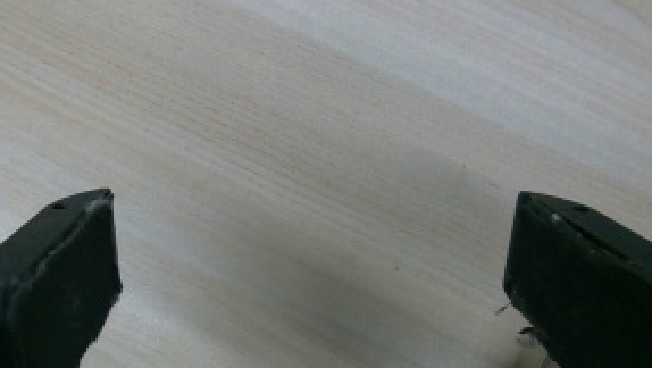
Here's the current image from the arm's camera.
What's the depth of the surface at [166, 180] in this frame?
Roughly 152 mm
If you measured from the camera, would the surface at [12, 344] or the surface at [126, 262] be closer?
The surface at [12, 344]
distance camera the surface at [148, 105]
Roughly 155 mm
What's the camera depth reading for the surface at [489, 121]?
Roughly 161 mm
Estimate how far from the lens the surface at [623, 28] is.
Roughly 167 mm
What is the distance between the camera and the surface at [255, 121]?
Roughly 156 mm
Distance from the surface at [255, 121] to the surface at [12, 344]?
Roughly 108 mm
